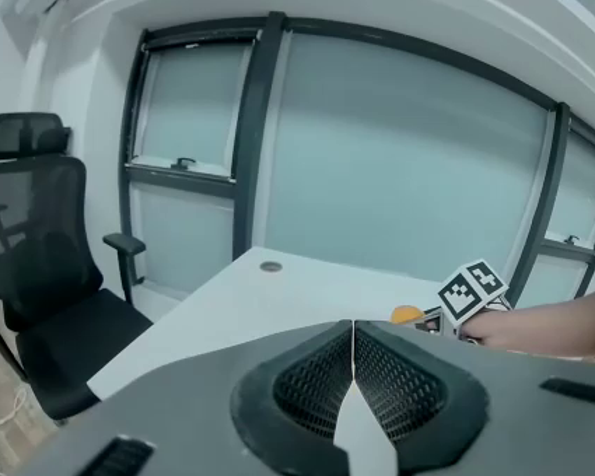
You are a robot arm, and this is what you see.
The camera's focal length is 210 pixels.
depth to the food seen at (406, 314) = 39.1 cm.
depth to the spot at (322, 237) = 114.1 cm.
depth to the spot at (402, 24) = 58.0 cm.
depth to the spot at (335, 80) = 85.8 cm.
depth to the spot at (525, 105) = 59.3 cm.
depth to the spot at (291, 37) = 82.3 cm.
